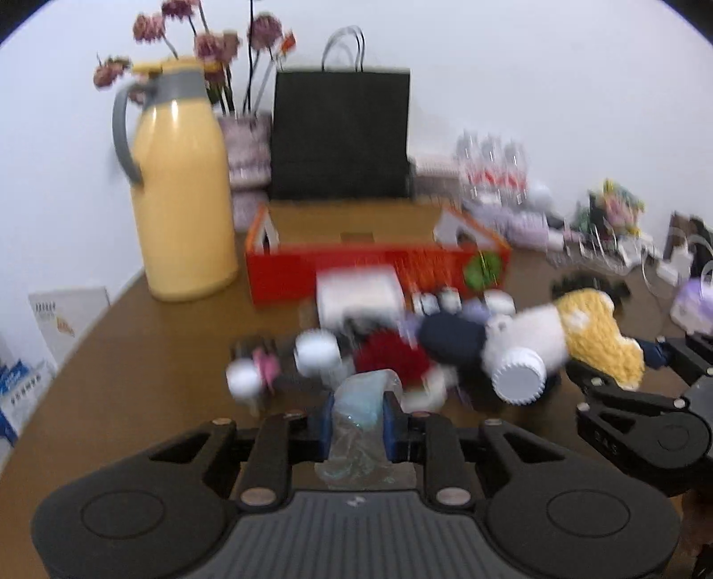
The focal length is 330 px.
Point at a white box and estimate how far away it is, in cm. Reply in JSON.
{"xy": [357, 296], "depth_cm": 31.2}
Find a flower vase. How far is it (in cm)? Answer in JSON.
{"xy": [247, 147], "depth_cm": 51.2}
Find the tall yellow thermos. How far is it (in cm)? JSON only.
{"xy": [183, 201], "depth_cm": 32.4}
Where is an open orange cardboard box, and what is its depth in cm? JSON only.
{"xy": [379, 258], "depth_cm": 35.5}
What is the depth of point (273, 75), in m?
0.497
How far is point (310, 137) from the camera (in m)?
0.525
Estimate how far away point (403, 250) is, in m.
0.356
